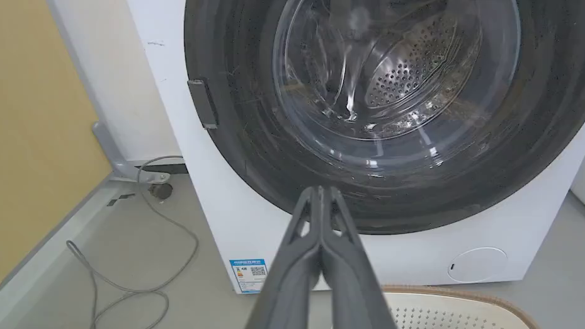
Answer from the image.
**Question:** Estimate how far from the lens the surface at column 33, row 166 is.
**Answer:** 83 centimetres.

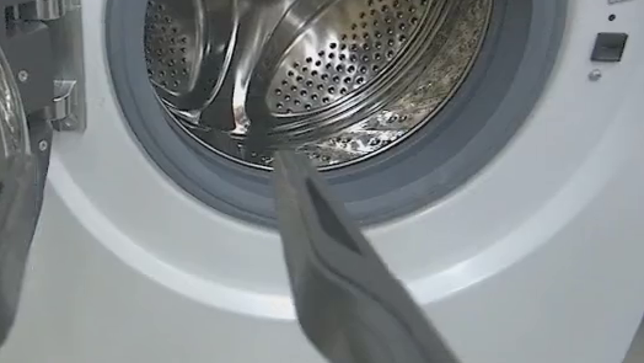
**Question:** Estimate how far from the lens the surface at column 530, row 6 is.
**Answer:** 48 centimetres.

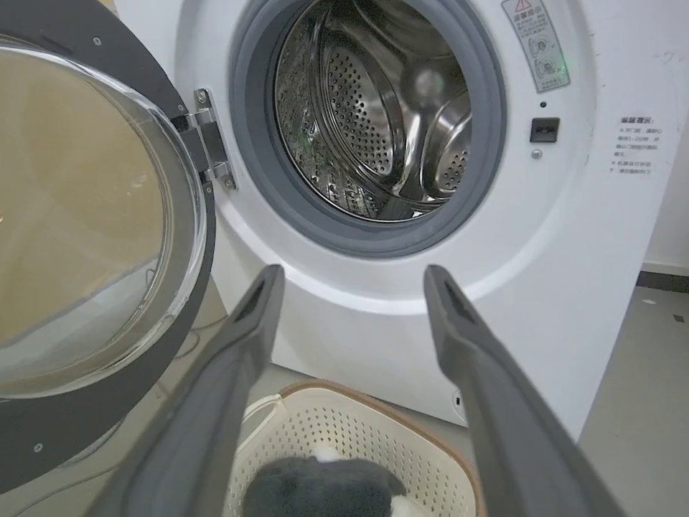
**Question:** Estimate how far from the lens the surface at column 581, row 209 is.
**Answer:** 31 centimetres.

